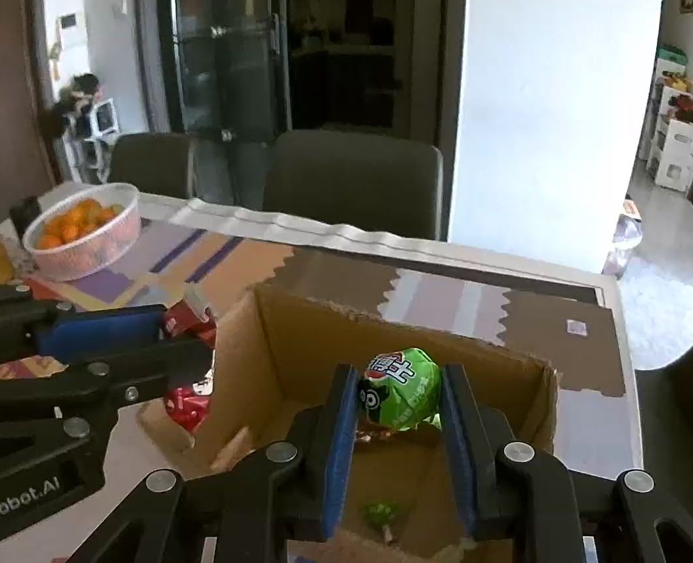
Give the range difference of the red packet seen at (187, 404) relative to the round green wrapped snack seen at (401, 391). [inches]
about 1.6 inches
